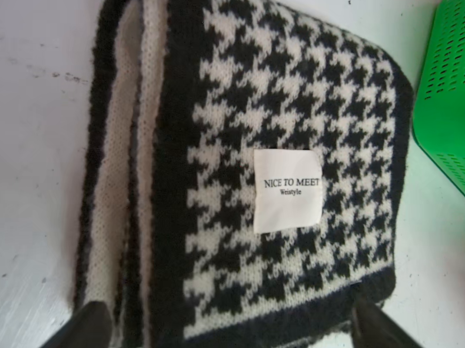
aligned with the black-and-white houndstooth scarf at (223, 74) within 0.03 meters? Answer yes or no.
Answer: no
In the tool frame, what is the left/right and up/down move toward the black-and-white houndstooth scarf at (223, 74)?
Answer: left: 0.2 centimeters, up: 5.6 centimeters
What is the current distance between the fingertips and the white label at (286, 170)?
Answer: roughly 9.4 centimeters
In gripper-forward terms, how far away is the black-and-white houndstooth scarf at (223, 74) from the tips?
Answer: roughly 8.4 centimeters
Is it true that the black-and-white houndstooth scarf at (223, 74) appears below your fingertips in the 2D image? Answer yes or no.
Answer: no
